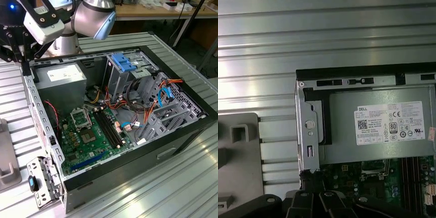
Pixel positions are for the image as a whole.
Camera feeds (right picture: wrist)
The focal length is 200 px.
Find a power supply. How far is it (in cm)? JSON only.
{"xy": [379, 122], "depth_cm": 21.7}
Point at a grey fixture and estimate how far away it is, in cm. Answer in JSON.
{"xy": [238, 178], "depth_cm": 36.2}
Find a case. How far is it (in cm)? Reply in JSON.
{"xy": [307, 122], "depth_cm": 20.2}
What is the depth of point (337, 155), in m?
0.22
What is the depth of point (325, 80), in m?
0.21
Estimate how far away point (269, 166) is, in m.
0.37
